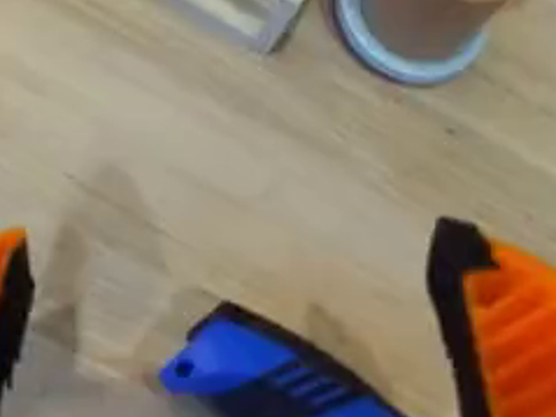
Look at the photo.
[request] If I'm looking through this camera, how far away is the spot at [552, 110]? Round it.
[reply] It's 45 centimeters away.
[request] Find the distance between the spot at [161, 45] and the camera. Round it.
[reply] Around 39 centimeters.
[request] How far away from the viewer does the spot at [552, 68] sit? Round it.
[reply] Around 45 centimeters.
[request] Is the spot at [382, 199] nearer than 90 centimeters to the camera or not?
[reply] Yes
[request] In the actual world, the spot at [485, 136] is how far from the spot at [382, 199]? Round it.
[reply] Just about 7 centimeters.
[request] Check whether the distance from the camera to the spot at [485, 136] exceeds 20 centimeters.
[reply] Yes
